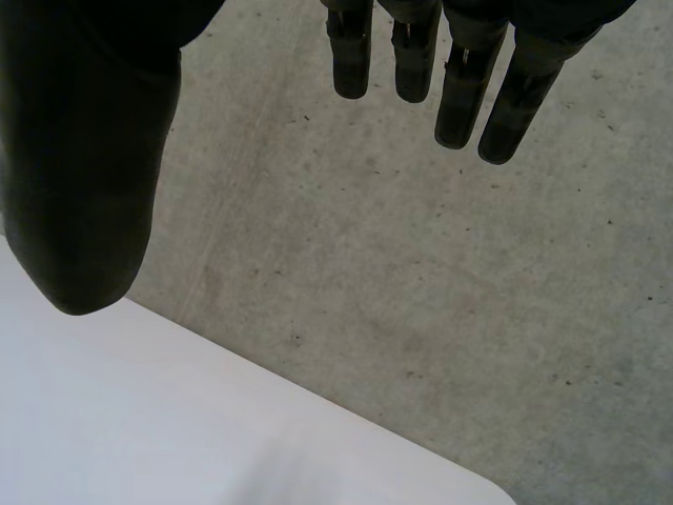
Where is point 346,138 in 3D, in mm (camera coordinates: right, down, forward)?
(22, -181, 678)

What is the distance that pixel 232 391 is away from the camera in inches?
24.52

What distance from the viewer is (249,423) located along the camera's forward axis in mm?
566

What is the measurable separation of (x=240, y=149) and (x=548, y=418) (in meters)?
0.681

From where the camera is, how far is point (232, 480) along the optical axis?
0.454m

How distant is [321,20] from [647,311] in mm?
689

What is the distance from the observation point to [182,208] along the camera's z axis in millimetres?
733

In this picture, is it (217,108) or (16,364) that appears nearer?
(16,364)

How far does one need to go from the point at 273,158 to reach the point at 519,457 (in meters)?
0.650

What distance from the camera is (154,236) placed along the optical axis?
74.4 cm

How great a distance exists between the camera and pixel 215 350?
0.716 metres

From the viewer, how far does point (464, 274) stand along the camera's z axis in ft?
2.206

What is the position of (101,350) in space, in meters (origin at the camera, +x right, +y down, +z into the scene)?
(-0.325, 0.143, 0.578)

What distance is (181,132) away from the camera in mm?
719

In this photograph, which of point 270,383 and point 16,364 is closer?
point 16,364

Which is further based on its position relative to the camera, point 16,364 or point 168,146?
point 168,146

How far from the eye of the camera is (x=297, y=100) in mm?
684

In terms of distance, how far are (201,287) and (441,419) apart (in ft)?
1.561

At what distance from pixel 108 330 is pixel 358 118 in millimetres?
514

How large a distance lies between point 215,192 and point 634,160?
2.196 ft

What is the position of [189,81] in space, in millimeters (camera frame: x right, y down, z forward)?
(-245, -287, 707)
